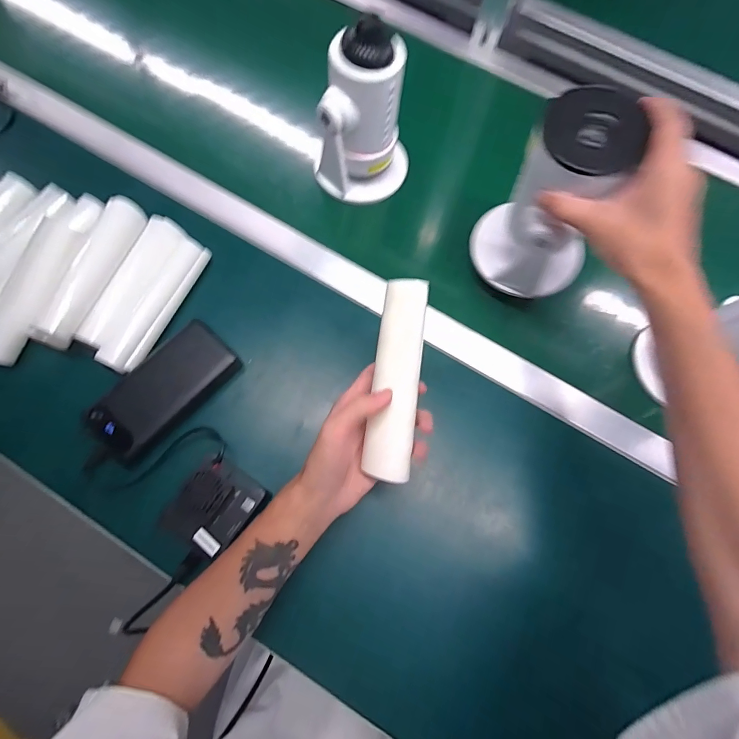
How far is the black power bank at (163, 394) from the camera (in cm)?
42.6
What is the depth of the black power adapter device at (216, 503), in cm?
37.6
